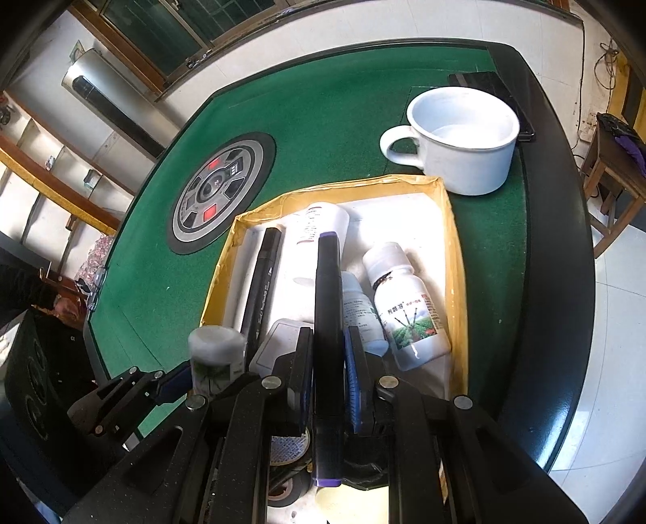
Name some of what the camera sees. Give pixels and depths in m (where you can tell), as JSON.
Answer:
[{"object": "green felt table", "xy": [323, 121], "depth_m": 0.287}, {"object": "white mug", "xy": [464, 141]}, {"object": "box", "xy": [454, 258], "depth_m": 0.123}, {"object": "dark phone", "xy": [484, 80]}, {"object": "tape roll", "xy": [286, 447], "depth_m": 0.112}]

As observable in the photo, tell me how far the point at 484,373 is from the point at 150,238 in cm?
51.1

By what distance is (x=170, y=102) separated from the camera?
1331 mm

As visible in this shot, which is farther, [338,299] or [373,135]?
[373,135]

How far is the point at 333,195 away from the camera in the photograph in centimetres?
17.7

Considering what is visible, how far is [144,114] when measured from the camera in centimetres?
121.3

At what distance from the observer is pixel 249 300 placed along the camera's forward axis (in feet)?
0.657

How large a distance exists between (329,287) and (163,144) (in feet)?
6.845

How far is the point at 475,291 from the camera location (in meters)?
0.149

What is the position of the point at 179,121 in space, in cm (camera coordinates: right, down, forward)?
(-119.3, -125.2, 150.7)

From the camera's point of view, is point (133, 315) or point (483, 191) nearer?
point (483, 191)

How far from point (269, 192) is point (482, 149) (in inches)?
8.80

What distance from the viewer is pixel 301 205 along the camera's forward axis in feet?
0.639

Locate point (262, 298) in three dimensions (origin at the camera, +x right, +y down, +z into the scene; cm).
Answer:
(-5.1, 2.0, 20.0)

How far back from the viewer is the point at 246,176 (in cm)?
30.3

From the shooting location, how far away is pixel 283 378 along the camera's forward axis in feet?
0.270

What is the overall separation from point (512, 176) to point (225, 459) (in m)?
0.258

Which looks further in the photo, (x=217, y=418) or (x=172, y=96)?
(x=172, y=96)
